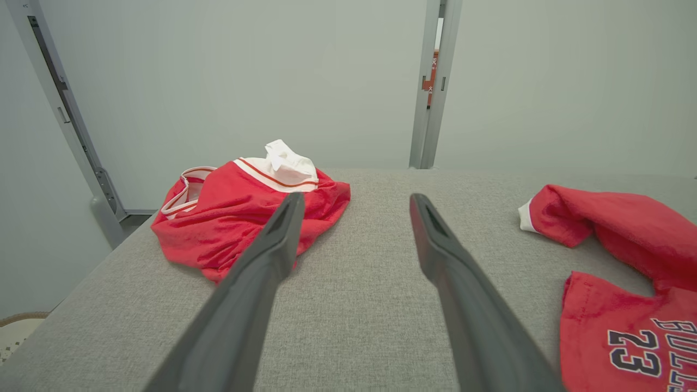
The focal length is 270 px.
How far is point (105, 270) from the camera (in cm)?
28.4
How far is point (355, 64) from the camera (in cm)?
67.1
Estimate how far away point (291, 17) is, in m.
0.624
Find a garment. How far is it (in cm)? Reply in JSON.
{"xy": [211, 191], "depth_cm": 32.2}
